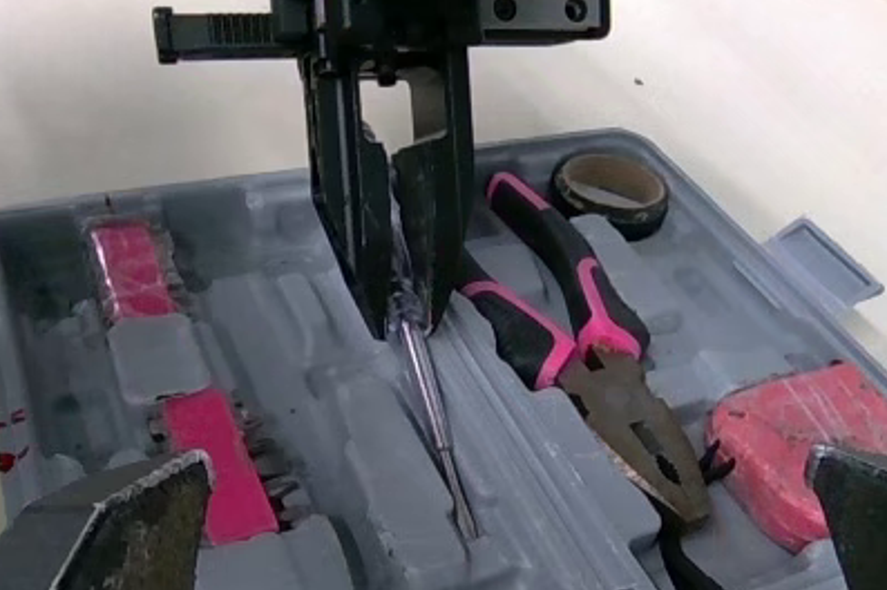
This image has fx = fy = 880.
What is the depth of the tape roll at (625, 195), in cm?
32.1
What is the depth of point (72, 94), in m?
0.36
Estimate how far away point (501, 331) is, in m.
0.26
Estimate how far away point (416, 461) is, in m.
0.23
